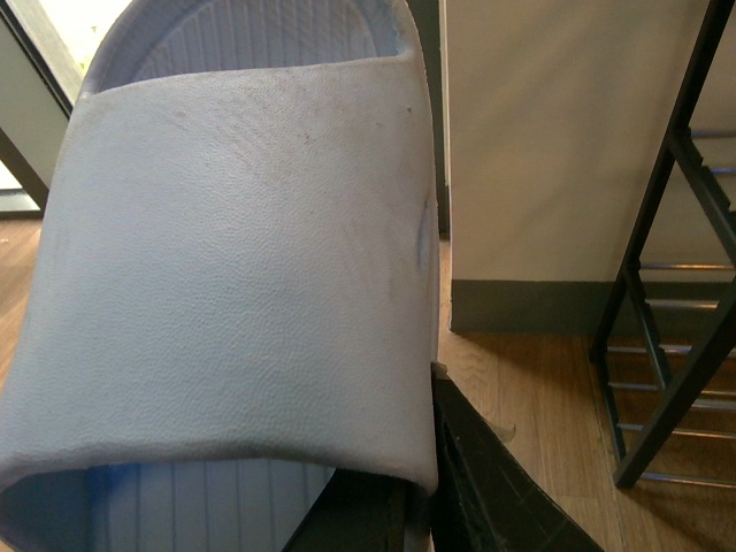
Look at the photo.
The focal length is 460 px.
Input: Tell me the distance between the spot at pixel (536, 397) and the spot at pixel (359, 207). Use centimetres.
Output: Approx. 61.5 cm.
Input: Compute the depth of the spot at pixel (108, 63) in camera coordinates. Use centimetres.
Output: Approx. 9.8 cm.
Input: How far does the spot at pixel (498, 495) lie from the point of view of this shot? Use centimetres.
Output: Approx. 6.2 cm.
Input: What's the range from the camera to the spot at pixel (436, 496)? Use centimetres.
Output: Approx. 7.3 cm.
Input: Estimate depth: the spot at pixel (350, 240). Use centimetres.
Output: Approx. 7.4 cm.
